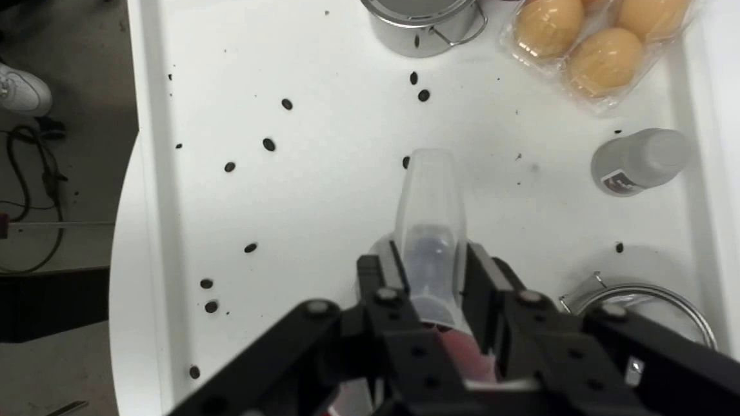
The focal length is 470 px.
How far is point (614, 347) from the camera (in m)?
0.12
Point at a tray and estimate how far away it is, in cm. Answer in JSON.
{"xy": [238, 50], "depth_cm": 42.8}
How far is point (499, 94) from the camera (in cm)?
38.5
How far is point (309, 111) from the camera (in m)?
0.41
